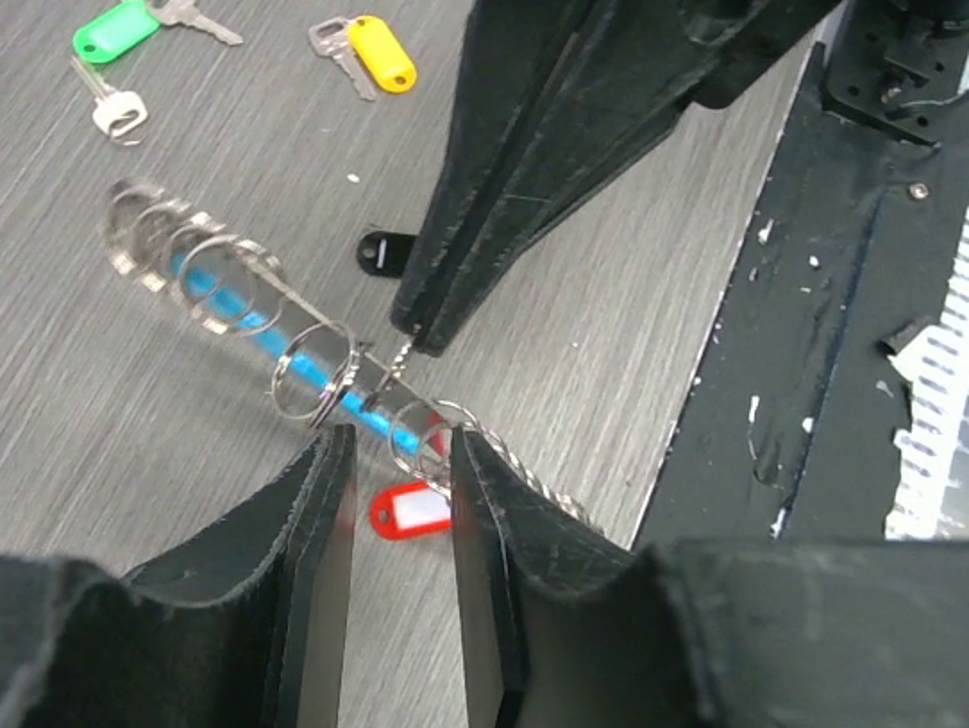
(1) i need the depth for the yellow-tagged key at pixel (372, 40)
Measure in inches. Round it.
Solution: 14 inches
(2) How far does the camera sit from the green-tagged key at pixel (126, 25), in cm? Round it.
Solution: 35 centimetres
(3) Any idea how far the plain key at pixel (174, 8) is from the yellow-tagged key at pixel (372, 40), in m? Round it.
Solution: 0.10 metres
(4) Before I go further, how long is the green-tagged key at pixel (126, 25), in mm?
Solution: 43 millimetres
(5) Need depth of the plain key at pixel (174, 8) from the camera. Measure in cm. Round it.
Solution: 36 centimetres
